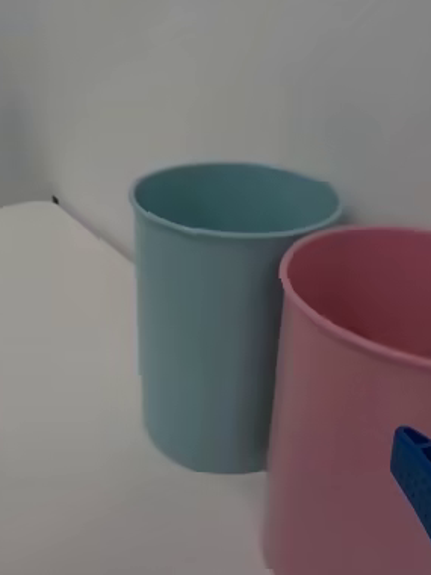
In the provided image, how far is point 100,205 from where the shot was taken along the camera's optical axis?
35.23 inches

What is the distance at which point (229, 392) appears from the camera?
45.5 centimetres

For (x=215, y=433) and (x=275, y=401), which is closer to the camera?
(x=275, y=401)

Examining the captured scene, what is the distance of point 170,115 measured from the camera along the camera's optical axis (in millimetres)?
678

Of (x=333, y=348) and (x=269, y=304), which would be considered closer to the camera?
(x=333, y=348)

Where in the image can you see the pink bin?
[390,430]

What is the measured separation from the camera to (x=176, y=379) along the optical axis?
46.7 centimetres

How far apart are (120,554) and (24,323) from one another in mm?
337

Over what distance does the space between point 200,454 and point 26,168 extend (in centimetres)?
81.4

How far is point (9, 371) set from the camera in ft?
1.971

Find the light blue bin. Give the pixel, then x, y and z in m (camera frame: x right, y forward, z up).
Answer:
(209,324), at (-0.005, 0.427, -0.026)

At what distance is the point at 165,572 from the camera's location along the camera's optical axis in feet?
1.366

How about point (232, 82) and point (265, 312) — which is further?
point (232, 82)

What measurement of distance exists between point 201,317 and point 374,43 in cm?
23.3

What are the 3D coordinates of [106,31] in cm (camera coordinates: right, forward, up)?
(-13.9, 74.5, 32.7)

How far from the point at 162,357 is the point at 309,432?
0.524 ft

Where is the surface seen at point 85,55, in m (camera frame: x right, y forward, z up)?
(-0.180, 0.810, 0.323)

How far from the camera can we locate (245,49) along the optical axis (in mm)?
546

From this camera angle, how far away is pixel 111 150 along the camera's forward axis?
82.5cm
